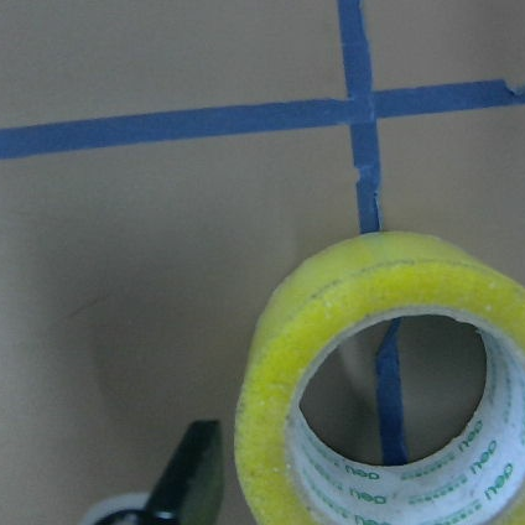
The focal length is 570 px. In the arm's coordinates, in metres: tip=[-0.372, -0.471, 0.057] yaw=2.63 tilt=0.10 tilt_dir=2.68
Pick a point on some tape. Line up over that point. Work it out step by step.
Tape: at (502, 472)
Spot straight below the gripper: (363, 360)
Offset right in the image ~ 0.044 m
Offset up in the image ~ -0.031 m
Image right, in the arm's axes = (cos(yaw), sin(yaw)) = (cos(2.63), sin(2.63)) = (-0.872, 0.490)
Image up, in the arm's axes = (-sin(yaw), cos(yaw)) = (-0.490, -0.872)
Move = offset right * image right + offset up * image up = 0.044 * (-0.872, 0.490) + (-0.031) * (-0.490, -0.872) = (-0.023, 0.049) m
New position = tip + move = (-0.372, -0.471) + (-0.023, 0.049) = (-0.395, -0.422) m
Distance to move = sqrt((-0.023)**2 + 0.049**2) = 0.054 m
Lined up before the move (within 0.02 m)? 0.054 >= 0.02, so no
